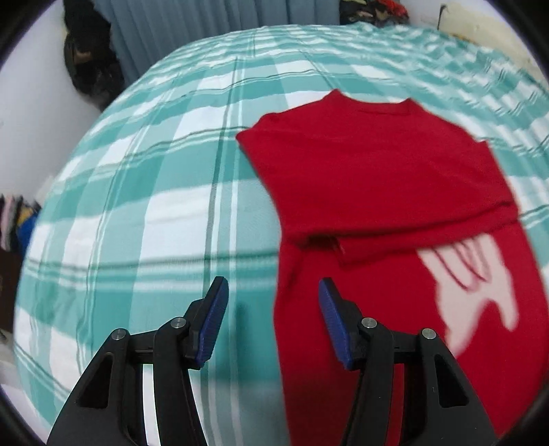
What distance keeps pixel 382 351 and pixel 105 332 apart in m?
0.25

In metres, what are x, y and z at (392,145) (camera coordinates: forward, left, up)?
(0.224, -0.152, 0.103)

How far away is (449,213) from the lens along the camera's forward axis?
16.3cm

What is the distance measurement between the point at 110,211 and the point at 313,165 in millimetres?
275

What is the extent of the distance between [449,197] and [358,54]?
58.8 centimetres

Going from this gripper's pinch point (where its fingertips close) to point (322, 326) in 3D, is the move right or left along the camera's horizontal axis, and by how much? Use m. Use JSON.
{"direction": "right", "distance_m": 0.035}

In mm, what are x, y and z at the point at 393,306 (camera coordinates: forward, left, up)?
(133, -92, -60)

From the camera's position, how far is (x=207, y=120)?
11.55 inches

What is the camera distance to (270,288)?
0.524 feet

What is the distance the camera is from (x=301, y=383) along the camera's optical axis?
114mm

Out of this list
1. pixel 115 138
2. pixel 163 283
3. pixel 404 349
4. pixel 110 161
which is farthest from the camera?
pixel 115 138

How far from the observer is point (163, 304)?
16.7 cm

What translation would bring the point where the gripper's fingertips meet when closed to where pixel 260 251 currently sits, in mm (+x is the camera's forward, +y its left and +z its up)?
(47, 9, 14)

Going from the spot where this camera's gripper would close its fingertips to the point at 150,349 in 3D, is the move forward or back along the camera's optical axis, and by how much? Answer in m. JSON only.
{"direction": "back", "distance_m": 0.068}

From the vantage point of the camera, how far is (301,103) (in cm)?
28.5

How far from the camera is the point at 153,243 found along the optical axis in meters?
0.20

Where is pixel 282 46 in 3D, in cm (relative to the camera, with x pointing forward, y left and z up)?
(51.0, -3.6, 59.4)

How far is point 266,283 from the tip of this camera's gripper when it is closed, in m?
0.03

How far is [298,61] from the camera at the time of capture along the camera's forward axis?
0.40 metres

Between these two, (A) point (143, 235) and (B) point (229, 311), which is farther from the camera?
(A) point (143, 235)

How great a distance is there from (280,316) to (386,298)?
0.265 feet

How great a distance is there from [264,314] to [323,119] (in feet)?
0.79

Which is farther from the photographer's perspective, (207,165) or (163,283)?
(207,165)

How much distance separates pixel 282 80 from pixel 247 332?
414mm

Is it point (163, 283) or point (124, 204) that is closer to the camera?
point (163, 283)

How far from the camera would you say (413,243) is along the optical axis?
15.7 centimetres

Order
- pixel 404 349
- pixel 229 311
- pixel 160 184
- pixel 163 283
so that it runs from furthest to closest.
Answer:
pixel 160 184
pixel 163 283
pixel 229 311
pixel 404 349
